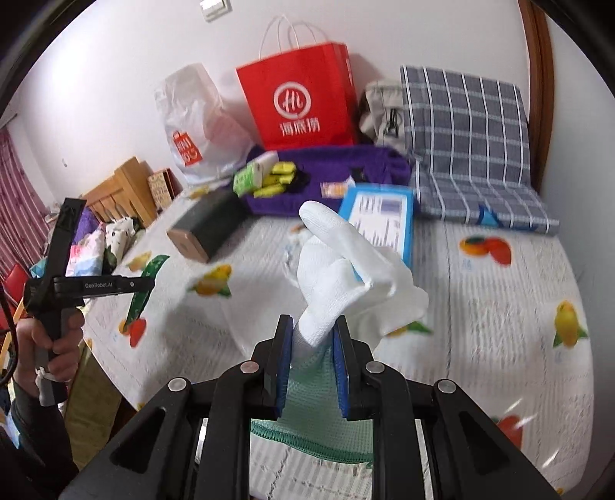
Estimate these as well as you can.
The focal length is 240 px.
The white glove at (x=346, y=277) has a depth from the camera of 123 millimeters.
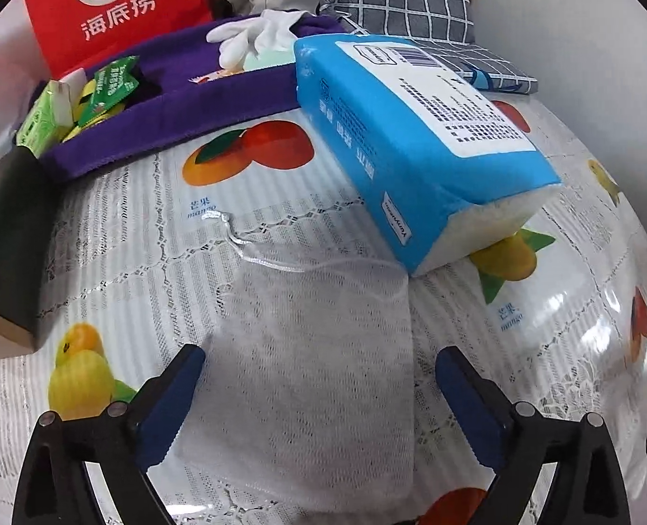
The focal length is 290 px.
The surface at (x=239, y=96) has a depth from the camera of 167 millimeters.
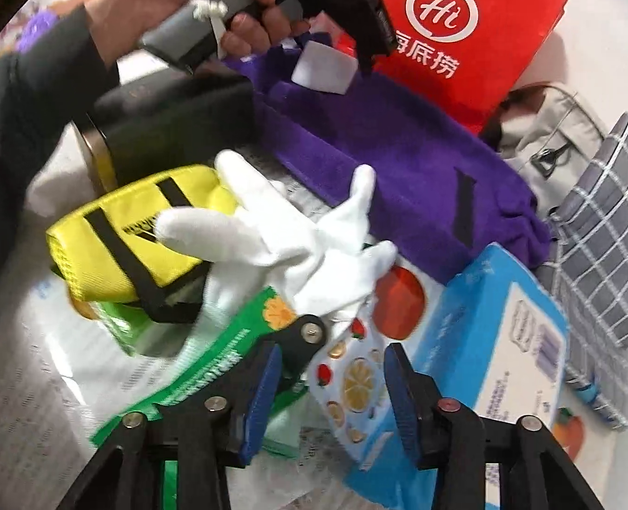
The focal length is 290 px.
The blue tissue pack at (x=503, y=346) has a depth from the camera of 112 millimeters.
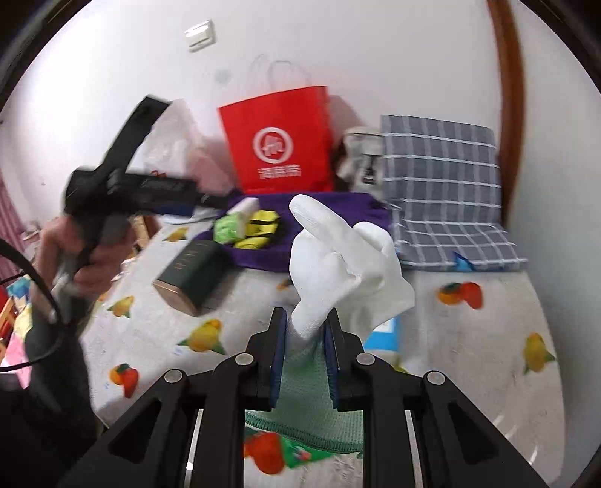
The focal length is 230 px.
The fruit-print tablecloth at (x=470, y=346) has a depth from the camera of 218 millimeters.
